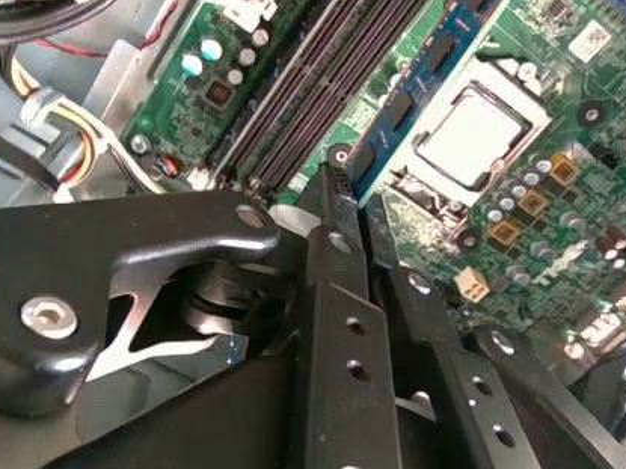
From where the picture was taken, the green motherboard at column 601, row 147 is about 26.0 centimeters away.
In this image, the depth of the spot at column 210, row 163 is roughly 24.2 centimeters.
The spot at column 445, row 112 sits 24.3 centimeters from the camera.
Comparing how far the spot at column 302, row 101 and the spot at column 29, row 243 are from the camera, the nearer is the spot at column 29, row 243.
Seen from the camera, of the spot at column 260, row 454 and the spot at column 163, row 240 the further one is the spot at column 163, row 240.
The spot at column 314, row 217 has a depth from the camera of 14.4 centimeters.
